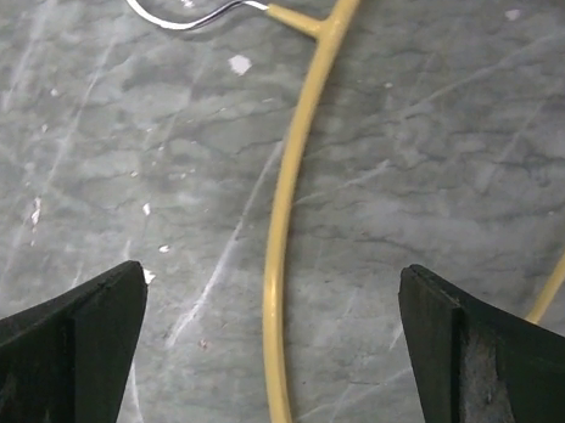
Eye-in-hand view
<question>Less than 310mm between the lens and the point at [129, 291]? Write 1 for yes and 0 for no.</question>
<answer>1</answer>
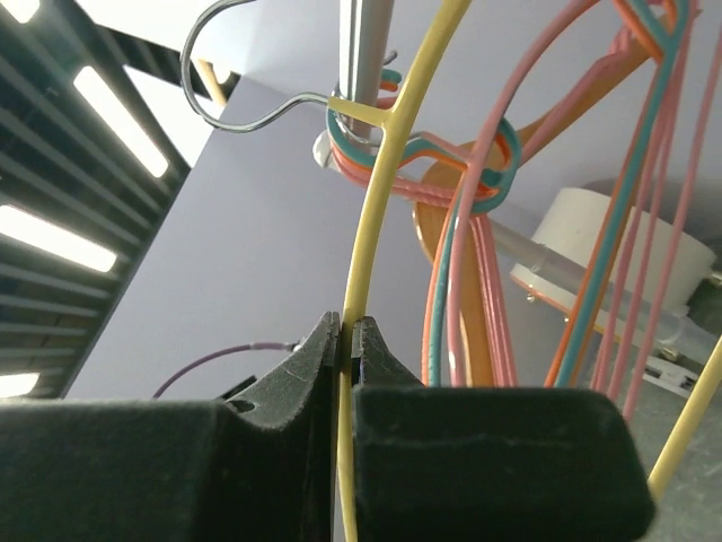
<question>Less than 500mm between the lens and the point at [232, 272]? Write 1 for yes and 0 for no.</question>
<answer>0</answer>
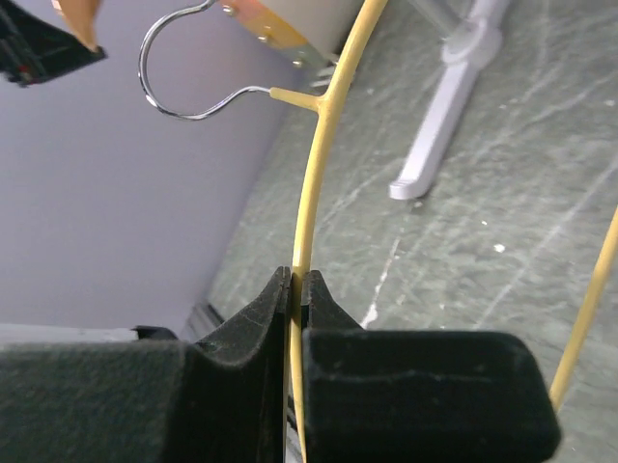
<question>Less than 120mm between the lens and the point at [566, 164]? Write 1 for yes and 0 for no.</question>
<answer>0</answer>
